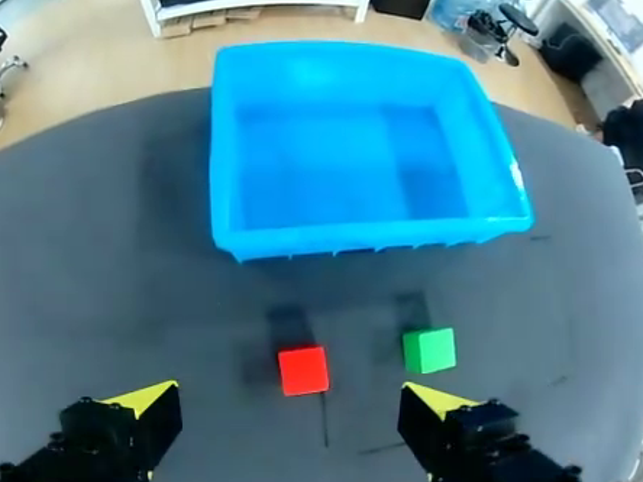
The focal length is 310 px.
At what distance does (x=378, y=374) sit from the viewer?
0.707ft

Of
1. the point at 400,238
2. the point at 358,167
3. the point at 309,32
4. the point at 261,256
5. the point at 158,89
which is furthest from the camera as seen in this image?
the point at 309,32

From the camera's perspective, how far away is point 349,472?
0.190 m

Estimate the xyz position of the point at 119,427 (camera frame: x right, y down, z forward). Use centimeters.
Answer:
(-5.2, 4.7, 5.5)

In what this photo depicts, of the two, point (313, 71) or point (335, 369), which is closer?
point (335, 369)

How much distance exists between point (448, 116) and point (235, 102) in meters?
0.206

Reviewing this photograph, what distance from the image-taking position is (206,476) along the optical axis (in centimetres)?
17.3

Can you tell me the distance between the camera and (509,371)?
0.231 m

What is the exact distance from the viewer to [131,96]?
106.0cm

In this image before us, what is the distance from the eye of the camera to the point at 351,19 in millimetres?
1358

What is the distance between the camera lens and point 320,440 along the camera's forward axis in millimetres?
195

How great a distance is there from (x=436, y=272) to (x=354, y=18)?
1693 millimetres

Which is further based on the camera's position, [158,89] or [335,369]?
[158,89]

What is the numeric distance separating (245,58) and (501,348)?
1.084 ft

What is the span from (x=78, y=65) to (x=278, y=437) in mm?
1977

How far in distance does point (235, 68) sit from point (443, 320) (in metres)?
0.266

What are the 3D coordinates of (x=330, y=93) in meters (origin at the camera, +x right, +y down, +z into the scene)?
(0.012, -0.139, 0.262)

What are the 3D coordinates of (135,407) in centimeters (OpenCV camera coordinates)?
(-5.5, 4.9, 6.8)

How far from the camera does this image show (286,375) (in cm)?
18.1

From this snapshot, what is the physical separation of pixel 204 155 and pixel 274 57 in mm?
105

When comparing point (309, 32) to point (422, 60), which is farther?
point (309, 32)

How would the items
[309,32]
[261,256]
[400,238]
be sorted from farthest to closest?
1. [309,32]
2. [261,256]
3. [400,238]

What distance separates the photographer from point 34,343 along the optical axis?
0.568ft
